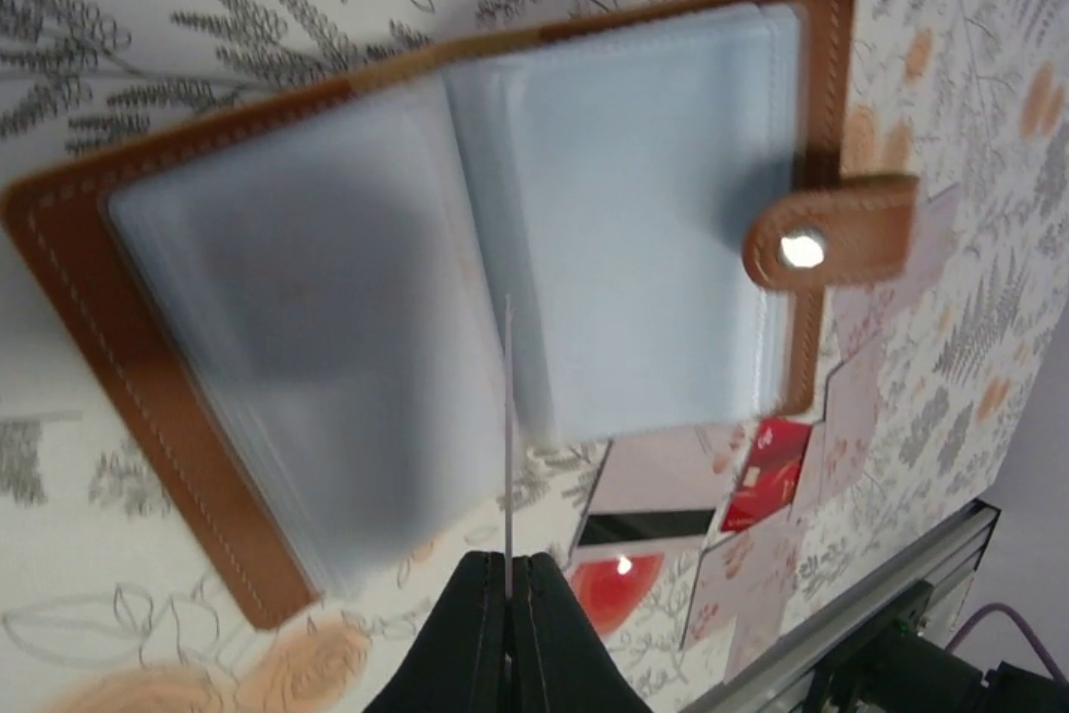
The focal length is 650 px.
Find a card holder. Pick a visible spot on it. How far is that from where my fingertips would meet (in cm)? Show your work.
Where the fingertips would meet: pixel (510, 586), depth ≈ 9.5 cm
Card holder: pixel (290, 347), depth ≈ 11.6 cm
Forward = object depth - fingertip depth = 11.6 - 9.5 = 2.1 cm
Right of the fingertips ≈ -3.9 cm
Down from the fingertips ≈ -3.5 cm
Total distance = √(forward² + right² + down²) = √(2.1² + (-3.9)² + (-3.5)²) = 5.6 cm
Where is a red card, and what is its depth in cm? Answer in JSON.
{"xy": [770, 473], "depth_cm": 29.4}
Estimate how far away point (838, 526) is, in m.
0.38
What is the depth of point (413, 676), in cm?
6.0
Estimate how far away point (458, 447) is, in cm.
15.0
